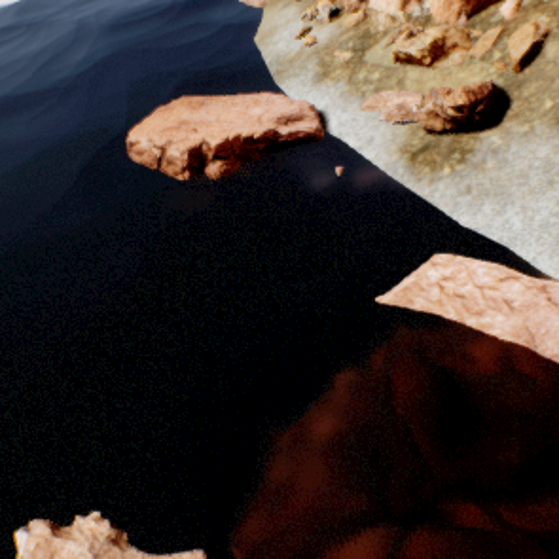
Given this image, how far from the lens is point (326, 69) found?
17191mm

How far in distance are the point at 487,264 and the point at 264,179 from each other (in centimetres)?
601

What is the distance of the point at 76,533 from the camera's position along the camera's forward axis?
867cm

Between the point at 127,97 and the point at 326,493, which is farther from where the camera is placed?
the point at 127,97

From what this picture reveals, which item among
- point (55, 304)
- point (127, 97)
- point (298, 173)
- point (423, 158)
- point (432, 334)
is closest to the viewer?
point (432, 334)

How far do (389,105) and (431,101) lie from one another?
168cm

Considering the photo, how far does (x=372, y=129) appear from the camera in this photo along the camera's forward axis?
14760mm

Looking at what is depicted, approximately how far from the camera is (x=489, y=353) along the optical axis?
32.4ft

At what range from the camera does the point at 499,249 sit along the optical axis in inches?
453

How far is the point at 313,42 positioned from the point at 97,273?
33.8 feet

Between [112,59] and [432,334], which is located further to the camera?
[112,59]

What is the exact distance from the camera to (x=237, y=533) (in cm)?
843

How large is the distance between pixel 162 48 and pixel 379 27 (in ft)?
28.6

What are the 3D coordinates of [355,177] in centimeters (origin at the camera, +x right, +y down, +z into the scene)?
(170, -237, 1388)

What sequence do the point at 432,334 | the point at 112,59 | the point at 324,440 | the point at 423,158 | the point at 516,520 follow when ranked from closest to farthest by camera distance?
the point at 516,520, the point at 324,440, the point at 432,334, the point at 423,158, the point at 112,59

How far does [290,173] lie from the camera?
14.4 metres

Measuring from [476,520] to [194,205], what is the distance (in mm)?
8919

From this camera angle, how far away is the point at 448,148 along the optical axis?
1327cm

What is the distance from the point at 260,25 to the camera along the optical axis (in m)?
21.5

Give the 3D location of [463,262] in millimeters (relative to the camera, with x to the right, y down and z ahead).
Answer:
(3084, -322, 10532)

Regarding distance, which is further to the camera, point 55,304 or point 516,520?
point 55,304

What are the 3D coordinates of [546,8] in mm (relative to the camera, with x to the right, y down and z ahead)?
(5919, -6074, 13572)

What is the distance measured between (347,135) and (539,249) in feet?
19.0
